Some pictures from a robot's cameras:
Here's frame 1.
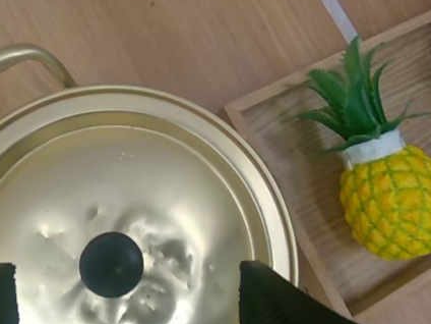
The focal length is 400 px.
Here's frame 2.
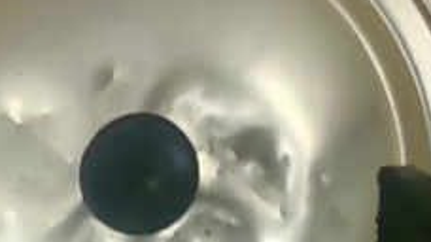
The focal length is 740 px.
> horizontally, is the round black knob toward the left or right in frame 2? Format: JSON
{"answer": "left"}
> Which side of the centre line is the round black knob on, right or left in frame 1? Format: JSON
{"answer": "left"}
